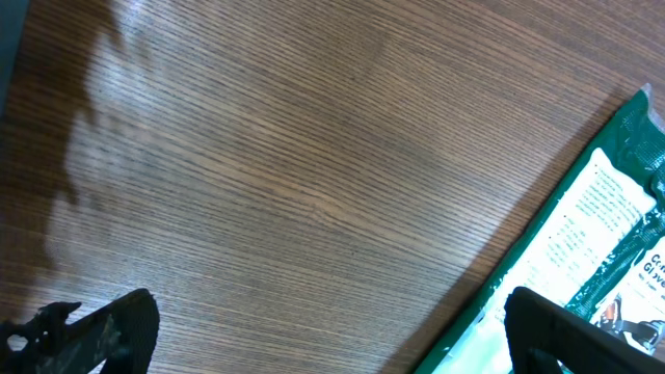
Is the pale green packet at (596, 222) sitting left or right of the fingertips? right
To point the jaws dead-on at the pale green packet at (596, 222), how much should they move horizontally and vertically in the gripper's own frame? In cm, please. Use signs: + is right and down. [16.6, 4.0]
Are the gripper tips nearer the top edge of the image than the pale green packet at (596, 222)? no
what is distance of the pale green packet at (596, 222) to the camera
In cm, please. 20.9
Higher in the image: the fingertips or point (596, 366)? the fingertips
